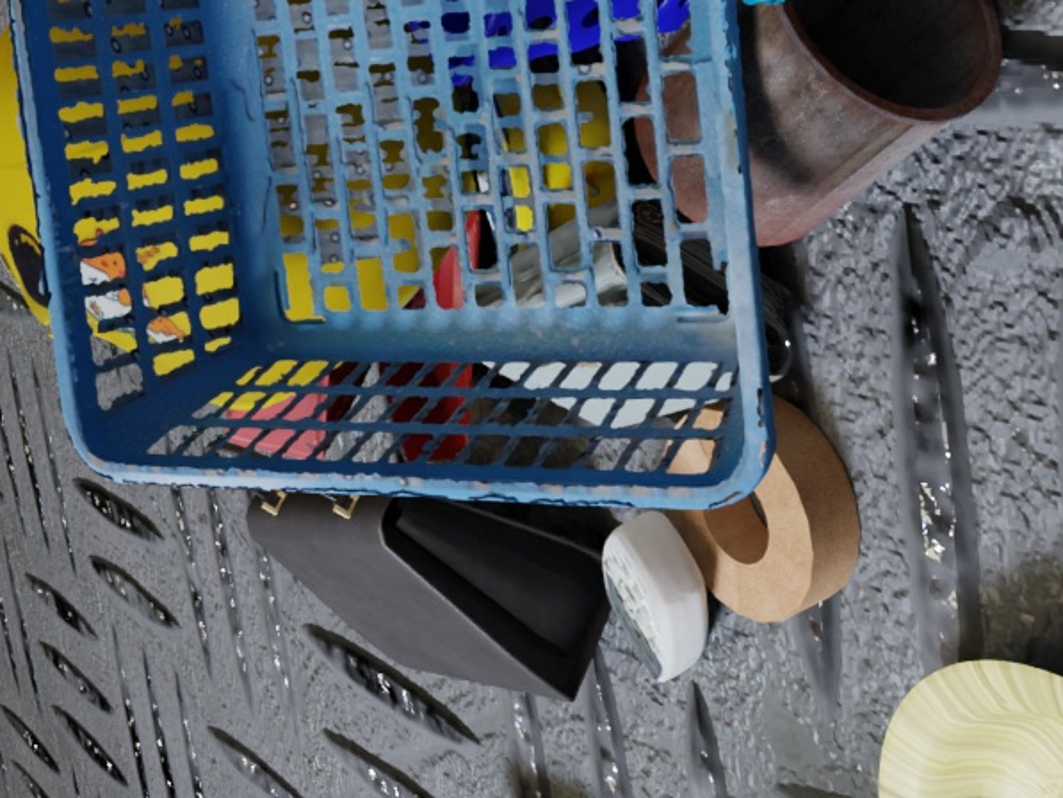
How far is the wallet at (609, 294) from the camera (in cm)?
69.4
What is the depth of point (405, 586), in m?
0.805
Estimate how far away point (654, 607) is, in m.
0.733
